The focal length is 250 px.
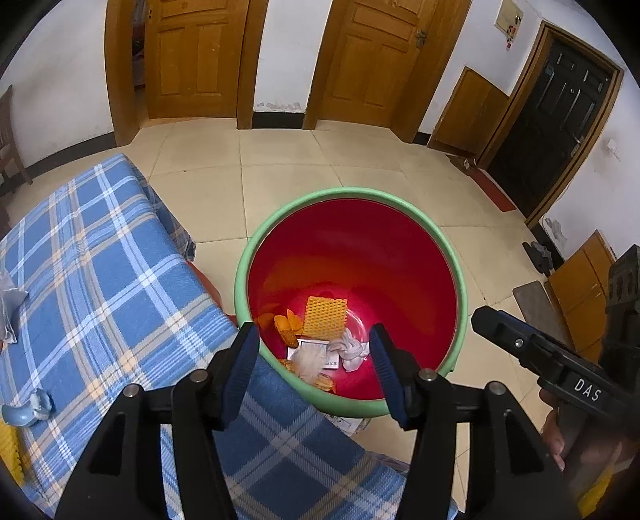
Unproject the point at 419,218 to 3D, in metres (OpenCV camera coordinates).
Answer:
(0.123, -0.056, 0.276)

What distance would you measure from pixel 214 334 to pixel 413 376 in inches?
4.86

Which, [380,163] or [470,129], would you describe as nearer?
[380,163]

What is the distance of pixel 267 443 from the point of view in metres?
0.11

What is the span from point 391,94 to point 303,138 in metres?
0.95

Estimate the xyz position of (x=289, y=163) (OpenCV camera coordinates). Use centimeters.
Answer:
(-15.0, -55.0, 124.8)

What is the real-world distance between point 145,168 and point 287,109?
3.170 ft

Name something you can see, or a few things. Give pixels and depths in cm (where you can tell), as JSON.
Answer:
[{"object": "orange mesh sleeve", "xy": [325, 318]}, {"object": "red bin", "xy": [400, 256], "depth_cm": 33.1}, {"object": "pale blue scrap", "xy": [27, 410]}, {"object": "white printed packet", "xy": [331, 359], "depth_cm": 39.9}, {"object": "wadded tissue", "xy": [352, 350], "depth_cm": 39.0}, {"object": "crumpled white wrapper", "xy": [10, 307]}]

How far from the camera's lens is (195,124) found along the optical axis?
4.508ft

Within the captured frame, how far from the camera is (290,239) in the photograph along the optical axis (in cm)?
30.1

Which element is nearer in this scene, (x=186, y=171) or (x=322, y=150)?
(x=186, y=171)

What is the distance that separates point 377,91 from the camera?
1.59m

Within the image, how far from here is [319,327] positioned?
1.431ft

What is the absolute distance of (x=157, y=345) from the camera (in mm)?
132

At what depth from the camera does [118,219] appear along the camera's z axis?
0.18 m

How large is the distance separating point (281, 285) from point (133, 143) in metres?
1.66

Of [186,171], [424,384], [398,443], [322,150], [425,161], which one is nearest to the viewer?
[424,384]

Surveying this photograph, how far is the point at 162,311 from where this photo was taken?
14.6 centimetres
